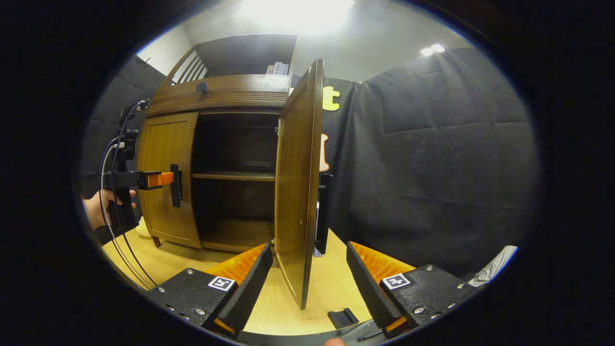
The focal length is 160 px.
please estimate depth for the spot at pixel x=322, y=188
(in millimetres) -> 204mm
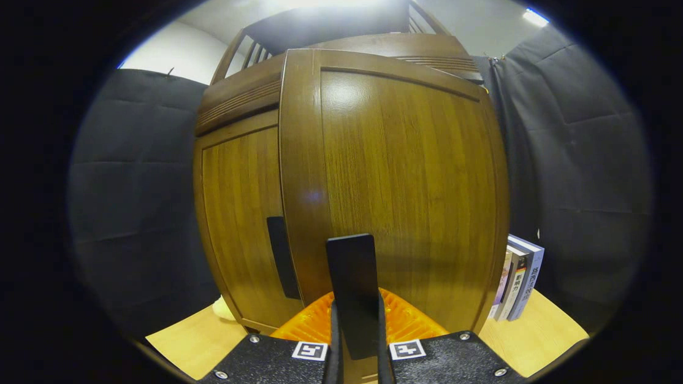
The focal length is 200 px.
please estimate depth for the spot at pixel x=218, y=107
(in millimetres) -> 302mm
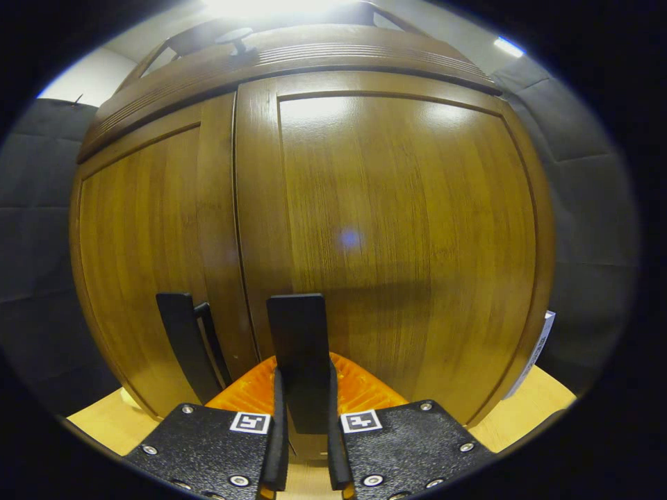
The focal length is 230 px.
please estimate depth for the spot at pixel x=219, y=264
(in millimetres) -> 132mm
